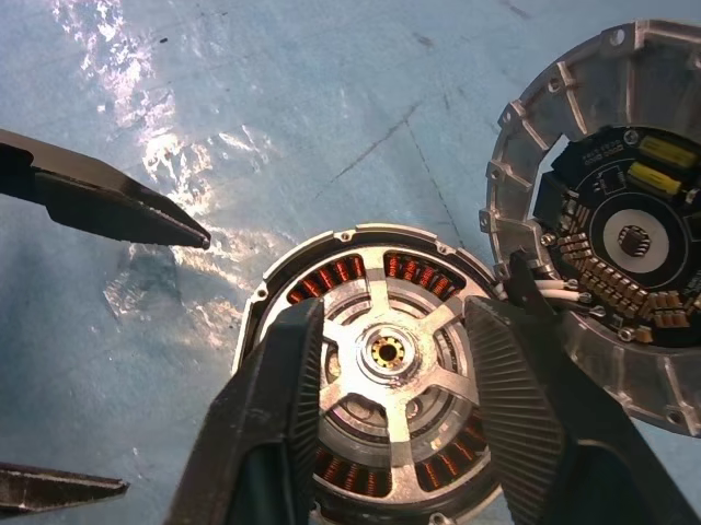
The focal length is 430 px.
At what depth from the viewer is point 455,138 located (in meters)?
0.213

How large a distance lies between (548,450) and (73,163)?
0.477ft

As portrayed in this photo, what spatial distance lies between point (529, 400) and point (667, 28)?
7.6 cm

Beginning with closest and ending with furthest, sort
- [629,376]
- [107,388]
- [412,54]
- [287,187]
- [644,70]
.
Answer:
[644,70], [629,376], [107,388], [287,187], [412,54]

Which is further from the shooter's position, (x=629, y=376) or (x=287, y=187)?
(x=287, y=187)

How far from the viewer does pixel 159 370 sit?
0.525 feet

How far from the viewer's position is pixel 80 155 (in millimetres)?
135

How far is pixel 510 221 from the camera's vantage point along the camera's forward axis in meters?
0.134

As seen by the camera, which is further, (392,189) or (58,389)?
(392,189)

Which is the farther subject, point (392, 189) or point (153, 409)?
point (392, 189)

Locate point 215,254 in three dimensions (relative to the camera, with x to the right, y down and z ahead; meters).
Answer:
(-0.054, -0.004, 0.179)

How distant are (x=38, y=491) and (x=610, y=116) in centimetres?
15.9

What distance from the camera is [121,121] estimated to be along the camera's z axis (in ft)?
0.637

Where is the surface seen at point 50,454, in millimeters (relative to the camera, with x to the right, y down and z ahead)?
(-100, 65, 145)

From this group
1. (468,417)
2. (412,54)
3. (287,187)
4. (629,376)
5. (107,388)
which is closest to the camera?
(629,376)

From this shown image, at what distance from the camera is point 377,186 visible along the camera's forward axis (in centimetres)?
19.9

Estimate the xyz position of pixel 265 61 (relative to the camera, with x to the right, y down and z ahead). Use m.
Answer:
(-0.041, -0.103, 0.218)

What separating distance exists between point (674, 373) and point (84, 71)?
10.03 inches

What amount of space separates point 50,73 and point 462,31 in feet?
0.698

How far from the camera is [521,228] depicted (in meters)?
0.132

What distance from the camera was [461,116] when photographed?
21.9 centimetres

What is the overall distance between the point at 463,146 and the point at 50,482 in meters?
0.202

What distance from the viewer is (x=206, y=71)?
0.691 feet
